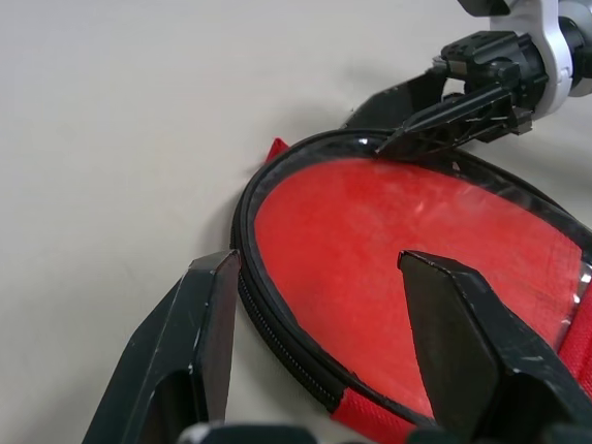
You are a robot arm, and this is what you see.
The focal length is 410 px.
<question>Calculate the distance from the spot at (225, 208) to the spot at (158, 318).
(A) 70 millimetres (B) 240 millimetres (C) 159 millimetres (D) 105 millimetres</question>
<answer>C</answer>
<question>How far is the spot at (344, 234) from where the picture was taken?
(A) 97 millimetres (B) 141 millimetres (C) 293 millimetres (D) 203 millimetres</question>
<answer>D</answer>
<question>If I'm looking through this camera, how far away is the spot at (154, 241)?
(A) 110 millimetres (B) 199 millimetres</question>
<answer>B</answer>
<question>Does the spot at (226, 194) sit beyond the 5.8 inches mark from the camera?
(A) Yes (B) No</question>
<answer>A</answer>
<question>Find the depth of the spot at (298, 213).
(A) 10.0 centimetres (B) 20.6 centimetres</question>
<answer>B</answer>
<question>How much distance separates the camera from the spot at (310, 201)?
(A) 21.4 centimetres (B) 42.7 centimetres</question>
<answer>A</answer>
